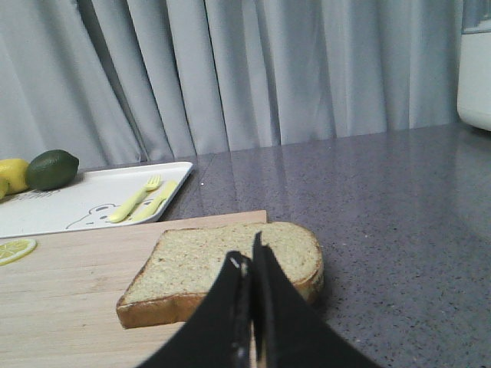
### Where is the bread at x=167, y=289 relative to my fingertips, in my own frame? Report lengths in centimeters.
left by 6 centimetres, down by 10 centimetres, forward by 12 centimetres

